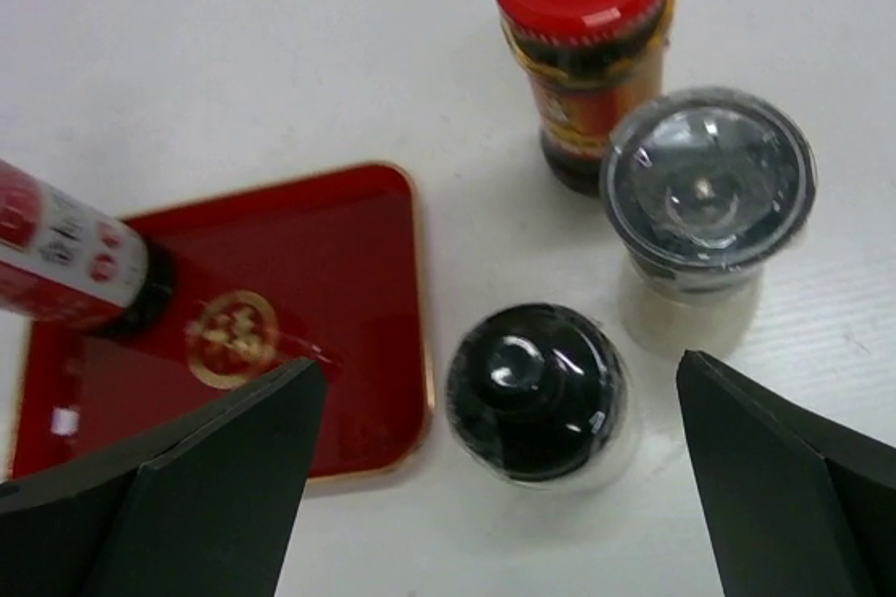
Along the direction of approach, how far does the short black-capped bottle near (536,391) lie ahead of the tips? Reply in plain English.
Approx. 1.4 centimetres.
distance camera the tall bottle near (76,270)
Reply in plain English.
It's roughly 30.4 centimetres from the lens.
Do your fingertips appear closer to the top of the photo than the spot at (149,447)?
Yes.
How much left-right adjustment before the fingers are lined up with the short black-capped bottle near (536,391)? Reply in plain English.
About 1.0 centimetres right, I think.
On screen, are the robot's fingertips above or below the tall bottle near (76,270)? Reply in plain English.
In the picture, the robot's fingertips are below the tall bottle near (76,270).
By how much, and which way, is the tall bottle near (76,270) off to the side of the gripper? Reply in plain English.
It comes to 20.9 centimetres left.
